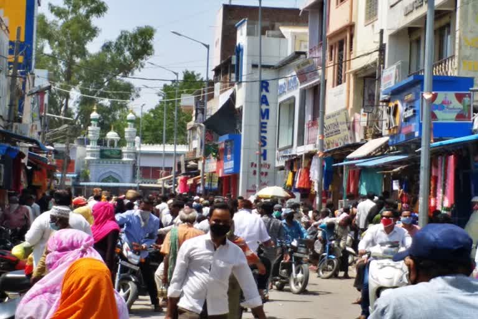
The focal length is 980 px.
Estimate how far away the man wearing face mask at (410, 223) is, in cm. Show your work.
Edges: (401, 212), (419, 229)
Real span ~ 33.1 cm
Span in pixels = sqrt((419 - 401)**2 + (229 - 212)**2) = 25 px
Distance = focal length * real span / span in pixels = 980 * 33.1 / 25 = 1297.5 cm
